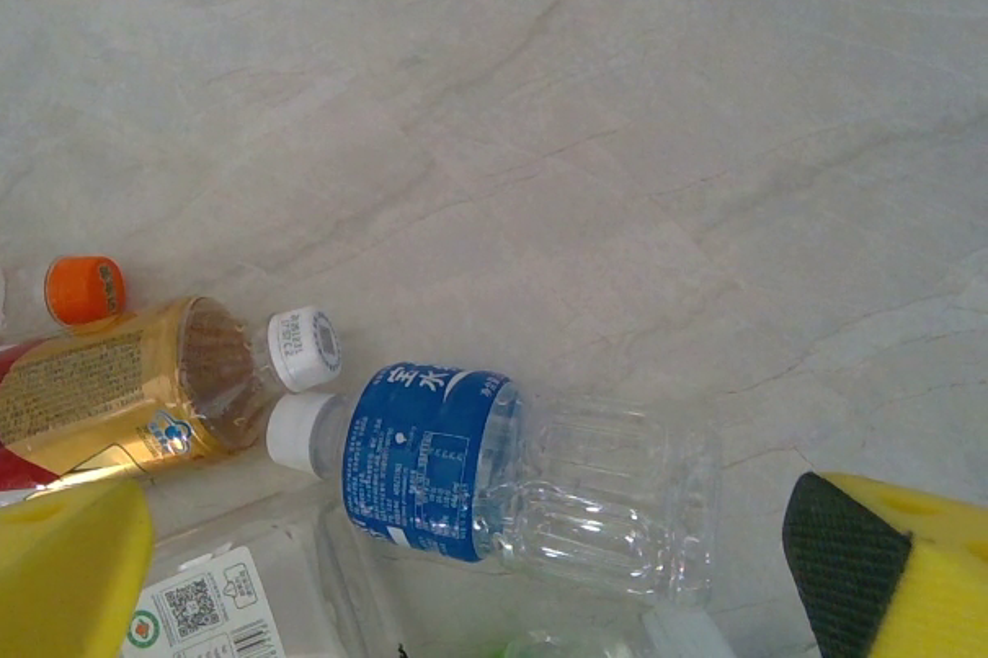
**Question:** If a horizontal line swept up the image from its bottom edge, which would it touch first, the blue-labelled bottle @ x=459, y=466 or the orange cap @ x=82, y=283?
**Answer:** the blue-labelled bottle

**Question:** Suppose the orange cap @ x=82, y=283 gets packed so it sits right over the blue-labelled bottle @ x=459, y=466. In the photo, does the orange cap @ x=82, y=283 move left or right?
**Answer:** right

